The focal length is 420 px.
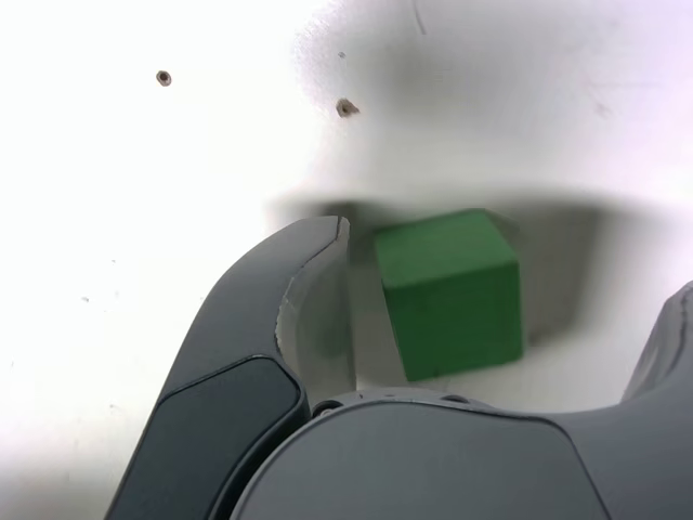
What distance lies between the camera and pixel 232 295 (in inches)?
3.47

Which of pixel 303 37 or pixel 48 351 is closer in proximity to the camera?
pixel 303 37

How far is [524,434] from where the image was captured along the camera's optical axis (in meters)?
0.054

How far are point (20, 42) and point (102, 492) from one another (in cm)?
22.6

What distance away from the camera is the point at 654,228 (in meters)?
0.155

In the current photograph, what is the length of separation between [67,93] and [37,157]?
0.086 feet

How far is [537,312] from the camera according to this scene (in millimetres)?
174

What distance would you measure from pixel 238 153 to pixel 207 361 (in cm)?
8.5

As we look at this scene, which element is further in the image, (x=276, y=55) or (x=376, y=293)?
(x=376, y=293)

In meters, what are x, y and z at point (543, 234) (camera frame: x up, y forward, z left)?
(0.010, 0.156, -0.074)

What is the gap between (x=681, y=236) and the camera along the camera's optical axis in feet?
0.515

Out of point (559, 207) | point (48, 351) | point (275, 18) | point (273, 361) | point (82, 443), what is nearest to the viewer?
point (273, 361)

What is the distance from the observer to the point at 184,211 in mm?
151

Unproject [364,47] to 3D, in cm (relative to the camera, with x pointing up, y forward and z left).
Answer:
(6.3, 12.5, -0.6)

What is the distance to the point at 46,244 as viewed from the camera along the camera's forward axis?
0.158m

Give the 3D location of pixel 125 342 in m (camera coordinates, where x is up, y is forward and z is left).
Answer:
(-0.036, 0.182, 0.095)

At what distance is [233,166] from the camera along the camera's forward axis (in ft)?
0.467

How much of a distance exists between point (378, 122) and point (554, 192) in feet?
0.221

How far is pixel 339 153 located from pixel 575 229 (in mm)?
91

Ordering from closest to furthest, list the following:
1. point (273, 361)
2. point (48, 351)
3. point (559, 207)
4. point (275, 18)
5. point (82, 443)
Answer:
1. point (273, 361)
2. point (275, 18)
3. point (559, 207)
4. point (48, 351)
5. point (82, 443)

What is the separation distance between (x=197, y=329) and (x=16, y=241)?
12.3cm

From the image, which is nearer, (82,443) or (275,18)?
(275,18)

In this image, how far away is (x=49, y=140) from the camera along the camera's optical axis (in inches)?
5.42
